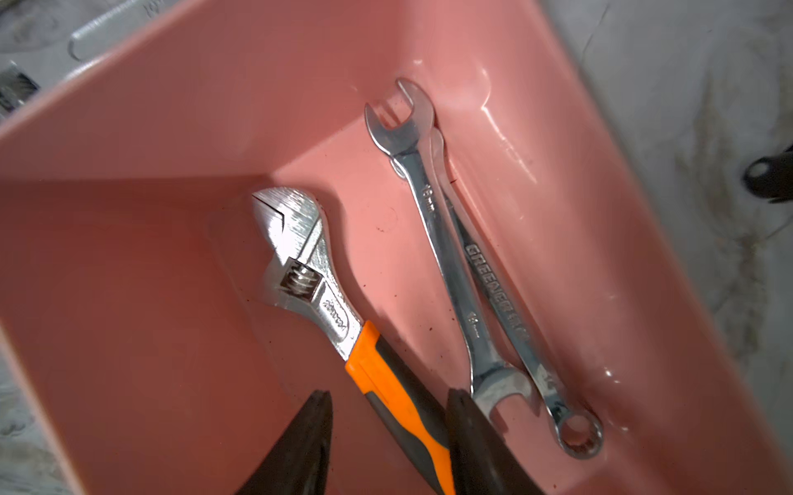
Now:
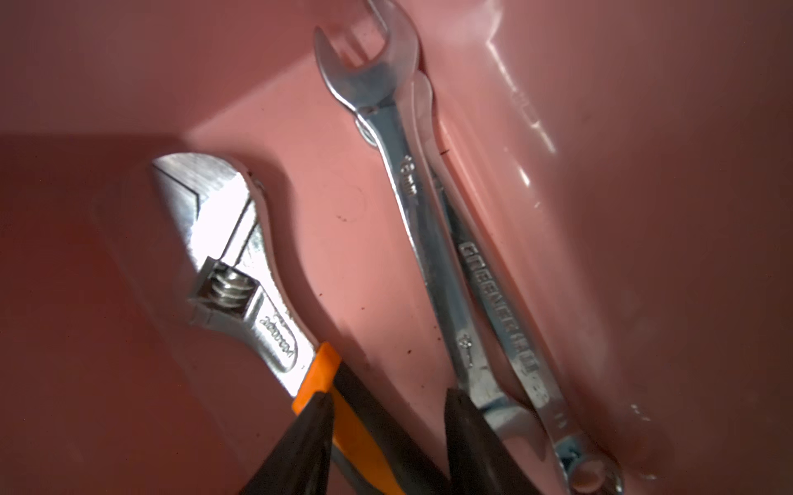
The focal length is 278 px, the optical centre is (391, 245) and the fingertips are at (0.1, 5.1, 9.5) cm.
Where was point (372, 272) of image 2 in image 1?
[402, 269]
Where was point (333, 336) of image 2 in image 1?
[373, 317]
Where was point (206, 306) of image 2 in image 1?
[286, 293]
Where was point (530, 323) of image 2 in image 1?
[521, 305]
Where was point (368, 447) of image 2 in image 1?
[402, 397]
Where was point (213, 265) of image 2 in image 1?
[291, 264]
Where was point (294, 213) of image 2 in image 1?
[345, 226]
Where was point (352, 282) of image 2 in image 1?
[387, 276]
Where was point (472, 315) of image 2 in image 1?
[477, 300]
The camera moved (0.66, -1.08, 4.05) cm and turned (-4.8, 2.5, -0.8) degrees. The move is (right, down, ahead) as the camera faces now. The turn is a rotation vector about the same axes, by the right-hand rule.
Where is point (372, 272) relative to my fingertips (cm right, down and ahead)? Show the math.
Match in image 1: (402, 269)
Lens distortion: small
Corrected for the turn = (402, 269) rotated by (4.8, -2.5, 0.8) degrees = (390, 246)
Disparity in y = 246 - 272 = -26 px
Pixels from centre = 246 - 245 = 1 px
Depth = (focal length * move down - pixels from centre * move ahead) / disparity = (278 * (-1.08) - 1 * 4.05) / (-26) = (-300.24 - 4.05) / (-26) = -304.29 / (-26) = 11.7 cm
Right of the camera = (x - centre x) * depth / focal length = (372 - 391) * 11.7 / 278 = -0.8 cm
Down from the camera = (y - centre y) * depth / focal length = (272 - 245) * 11.7 / 278 = 1.1 cm
From the fingertips = (right, down, depth) - fingertips = (-0.8, 1.1, 11.7) - (0.1, 5.1, 9.5) = (-0.9, -4.0, 2.2) cm
Between the fingers? no
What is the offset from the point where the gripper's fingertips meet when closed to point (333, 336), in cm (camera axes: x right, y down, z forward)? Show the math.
Match in image 1: (373, 317)
Lens distortion: small
Corrected for the turn = (373, 317) rotated by (4.8, -2.5, 0.8) degrees = (360, 293)
Disparity in y = 293 - 336 = -43 px
Pixels from centre = 293 - 245 = 48 px
Depth = (focal length * move down - pixels from centre * move ahead) / disparity = (278 * (-1.08) - 48 * 4.05) / (-43) = (-300.24 - 194.4) / (-43) = -494.64 / (-43) = 11.5 cm
Right of the camera ~ -2.4 cm
Down from the camera ~ 3.5 cm
From the fingertips = (right, down, depth) - fingertips = (-2.4, 3.5, 11.5) - (0.1, 5.1, 9.5) = (-2.5, -1.6, 2.0) cm
Between the fingers? no
